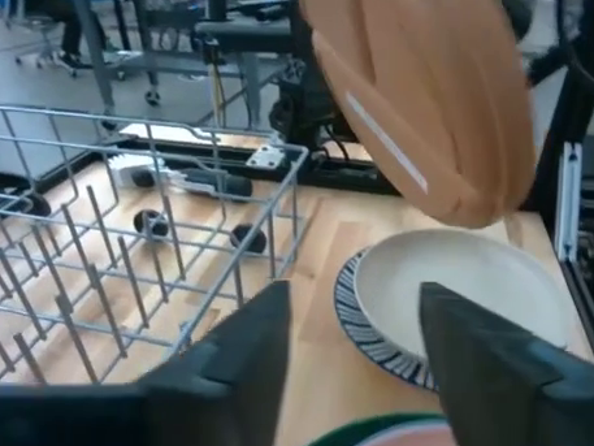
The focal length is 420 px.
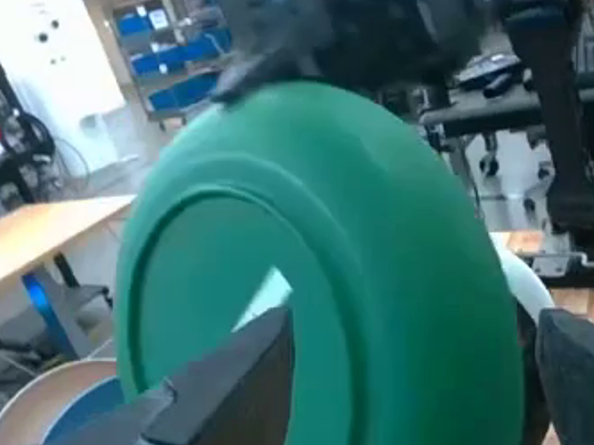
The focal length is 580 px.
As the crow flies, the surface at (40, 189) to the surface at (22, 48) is 2.62m.
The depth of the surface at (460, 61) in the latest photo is 0.31m.
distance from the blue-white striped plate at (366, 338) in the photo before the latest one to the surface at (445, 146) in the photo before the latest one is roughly 0.22m
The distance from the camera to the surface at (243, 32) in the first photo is 1.03m.
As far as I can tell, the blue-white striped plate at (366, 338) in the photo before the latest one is 0.36m from the camera.
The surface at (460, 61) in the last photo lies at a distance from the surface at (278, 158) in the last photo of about 0.14m.
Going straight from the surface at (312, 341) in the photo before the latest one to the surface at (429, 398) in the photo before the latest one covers 0.12m.
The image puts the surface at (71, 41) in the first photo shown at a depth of 4.12m.
